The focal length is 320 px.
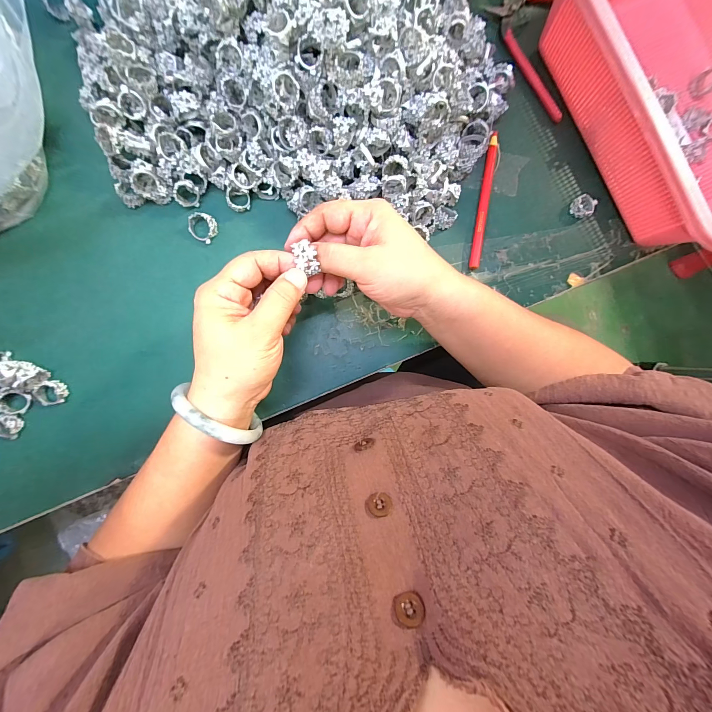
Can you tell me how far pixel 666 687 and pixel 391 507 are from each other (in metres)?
0.11

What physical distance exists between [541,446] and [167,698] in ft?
0.67

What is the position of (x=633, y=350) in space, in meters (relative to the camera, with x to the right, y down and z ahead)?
(0.980, -0.021, 1.117)

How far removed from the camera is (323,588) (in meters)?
0.14

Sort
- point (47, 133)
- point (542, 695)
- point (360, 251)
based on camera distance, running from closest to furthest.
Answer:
point (542, 695) < point (360, 251) < point (47, 133)

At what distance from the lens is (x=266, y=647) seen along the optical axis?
0.13m

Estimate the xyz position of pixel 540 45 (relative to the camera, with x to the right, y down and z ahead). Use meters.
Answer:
(0.187, -0.314, 0.320)

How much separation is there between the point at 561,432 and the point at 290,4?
0.35 m

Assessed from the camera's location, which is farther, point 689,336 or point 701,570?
point 689,336

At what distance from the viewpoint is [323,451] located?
0.20 m

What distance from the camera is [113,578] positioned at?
0.660 feet

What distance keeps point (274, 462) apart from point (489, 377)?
19.4 centimetres

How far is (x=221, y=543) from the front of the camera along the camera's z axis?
0.17 meters

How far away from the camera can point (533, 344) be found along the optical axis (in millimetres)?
248

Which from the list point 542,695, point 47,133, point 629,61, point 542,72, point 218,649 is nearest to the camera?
point 542,695

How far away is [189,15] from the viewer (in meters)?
0.25

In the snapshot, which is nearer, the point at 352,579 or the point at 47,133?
the point at 352,579

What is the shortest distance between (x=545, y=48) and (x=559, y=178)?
124 mm

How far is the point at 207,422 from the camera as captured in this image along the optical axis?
20.4cm

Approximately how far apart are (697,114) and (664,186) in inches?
5.59

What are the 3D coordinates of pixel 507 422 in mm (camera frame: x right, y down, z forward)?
(92, 40, 193)

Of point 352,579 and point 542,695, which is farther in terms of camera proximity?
point 352,579

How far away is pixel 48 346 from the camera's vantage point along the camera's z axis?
290 mm
